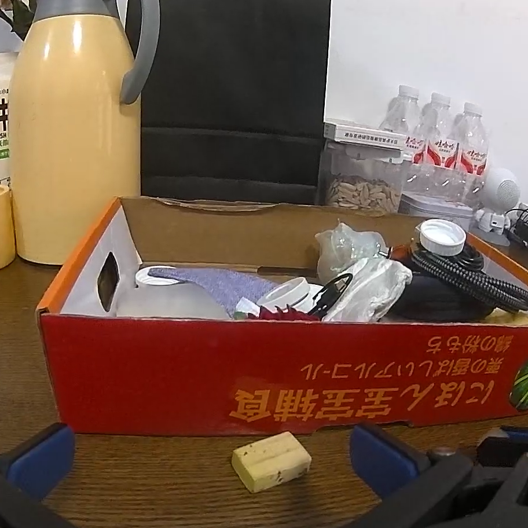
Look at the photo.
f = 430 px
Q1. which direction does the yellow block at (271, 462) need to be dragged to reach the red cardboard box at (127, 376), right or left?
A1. Left

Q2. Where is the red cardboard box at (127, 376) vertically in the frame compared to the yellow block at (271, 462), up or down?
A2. Up

